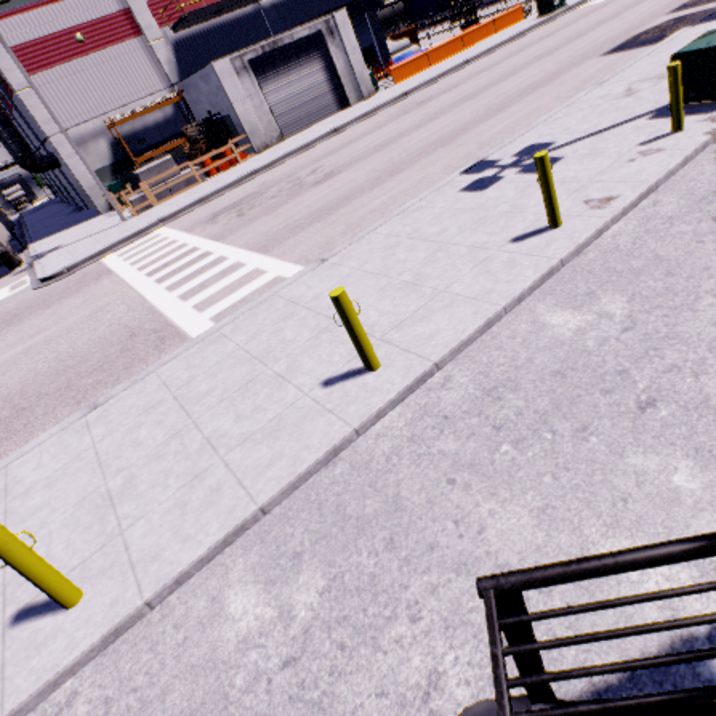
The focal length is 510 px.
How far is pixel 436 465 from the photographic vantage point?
5144 mm

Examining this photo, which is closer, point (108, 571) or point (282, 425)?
point (108, 571)

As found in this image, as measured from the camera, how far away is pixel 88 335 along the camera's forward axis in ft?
45.9

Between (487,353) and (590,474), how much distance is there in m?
2.26

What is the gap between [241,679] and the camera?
422cm

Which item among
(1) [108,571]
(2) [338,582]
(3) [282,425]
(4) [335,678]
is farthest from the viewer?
(3) [282,425]

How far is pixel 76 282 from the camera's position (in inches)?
800

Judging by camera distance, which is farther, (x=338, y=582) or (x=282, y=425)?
(x=282, y=425)

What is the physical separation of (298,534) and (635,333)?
4173 mm

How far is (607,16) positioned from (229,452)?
29803 millimetres

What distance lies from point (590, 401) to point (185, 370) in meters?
6.69

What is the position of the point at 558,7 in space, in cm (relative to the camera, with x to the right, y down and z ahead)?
(1352, -2360, 3260)

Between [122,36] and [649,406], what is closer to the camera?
[649,406]

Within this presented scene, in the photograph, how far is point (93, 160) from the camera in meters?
32.5

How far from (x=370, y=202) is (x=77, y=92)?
26474 millimetres

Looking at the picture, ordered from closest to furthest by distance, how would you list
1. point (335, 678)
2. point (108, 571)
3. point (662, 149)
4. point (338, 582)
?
point (335, 678), point (338, 582), point (108, 571), point (662, 149)

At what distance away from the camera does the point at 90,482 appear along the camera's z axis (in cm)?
734

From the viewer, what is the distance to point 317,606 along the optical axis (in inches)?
175

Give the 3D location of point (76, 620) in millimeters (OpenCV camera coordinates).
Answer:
(-2699, 2536, 5326)

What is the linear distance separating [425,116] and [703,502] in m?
21.0

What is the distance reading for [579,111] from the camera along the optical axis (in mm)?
12480

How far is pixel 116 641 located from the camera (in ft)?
16.7

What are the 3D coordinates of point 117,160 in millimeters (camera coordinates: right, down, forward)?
(-14867, -12394, 33160)
